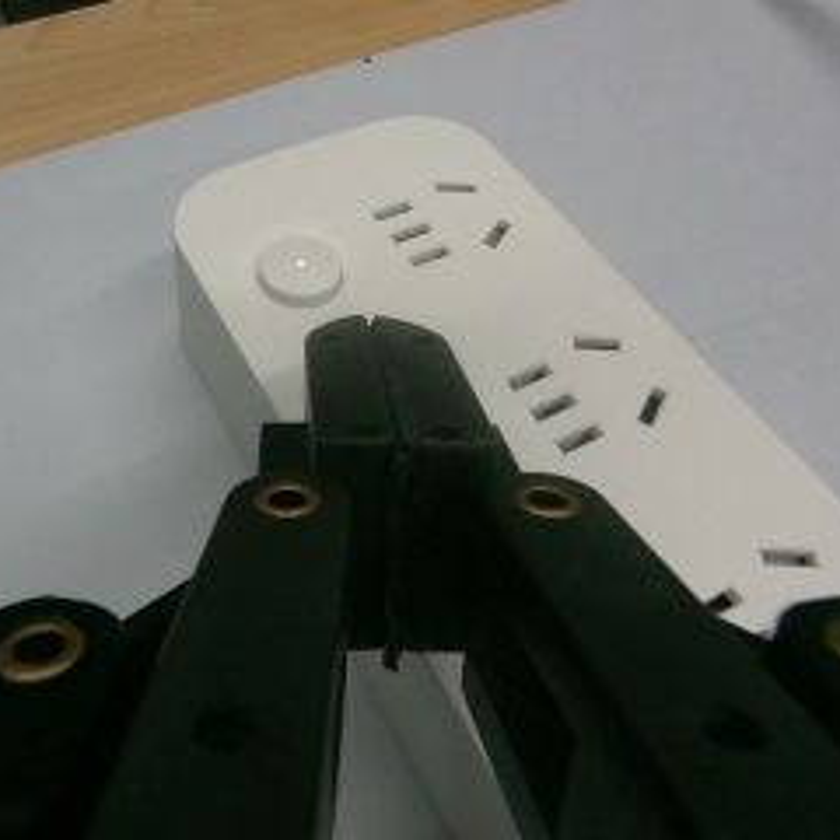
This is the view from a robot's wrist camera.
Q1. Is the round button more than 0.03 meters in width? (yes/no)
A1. no

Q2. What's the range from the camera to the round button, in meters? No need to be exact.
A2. Its depth is about 0.13 meters.

